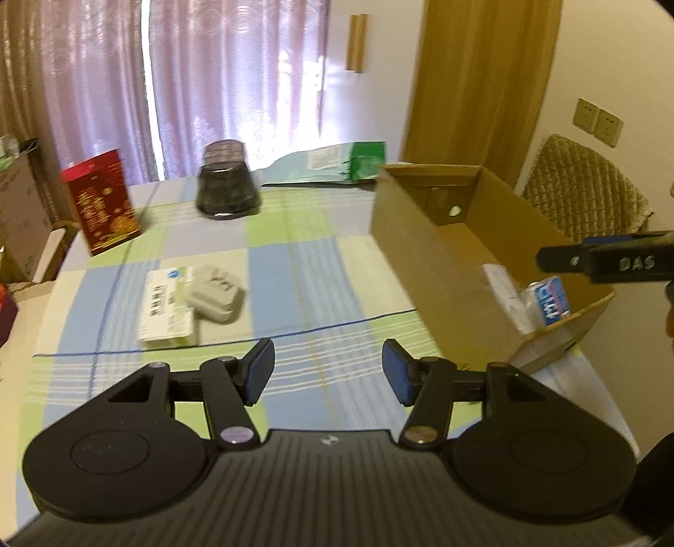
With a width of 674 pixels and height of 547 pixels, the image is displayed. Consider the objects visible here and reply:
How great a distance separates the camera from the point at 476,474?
0.045 metres

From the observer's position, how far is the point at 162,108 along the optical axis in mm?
1168

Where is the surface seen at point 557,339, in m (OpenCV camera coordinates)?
(0.243, 0.076, 0.266)

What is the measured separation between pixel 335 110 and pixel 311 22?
444 millimetres

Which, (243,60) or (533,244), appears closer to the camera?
(533,244)

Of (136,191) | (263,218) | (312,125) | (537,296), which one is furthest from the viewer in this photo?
(312,125)

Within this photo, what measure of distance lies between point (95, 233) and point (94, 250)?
1.38 inches

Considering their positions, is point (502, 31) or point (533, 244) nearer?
point (533, 244)

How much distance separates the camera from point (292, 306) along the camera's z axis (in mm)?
407

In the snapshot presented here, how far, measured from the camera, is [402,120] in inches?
29.08

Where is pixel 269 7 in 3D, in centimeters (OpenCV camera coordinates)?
(-26.1, -113.4, 99.2)

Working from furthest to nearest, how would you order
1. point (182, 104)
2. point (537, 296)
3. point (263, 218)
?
1. point (182, 104)
2. point (263, 218)
3. point (537, 296)

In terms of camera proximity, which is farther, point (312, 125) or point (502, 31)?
point (312, 125)

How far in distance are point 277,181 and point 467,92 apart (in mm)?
551

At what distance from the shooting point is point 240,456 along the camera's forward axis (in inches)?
2.08

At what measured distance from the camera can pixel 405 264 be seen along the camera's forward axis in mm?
427

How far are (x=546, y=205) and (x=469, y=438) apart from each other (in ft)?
3.202

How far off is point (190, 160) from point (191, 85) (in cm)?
38.3

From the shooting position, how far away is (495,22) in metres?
0.540

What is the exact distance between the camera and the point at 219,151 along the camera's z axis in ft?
1.803

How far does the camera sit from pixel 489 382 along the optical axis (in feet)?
0.260

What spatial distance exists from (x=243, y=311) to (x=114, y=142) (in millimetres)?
1368

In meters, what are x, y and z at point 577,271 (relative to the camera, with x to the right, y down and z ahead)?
(0.156, 0.002, 0.152)
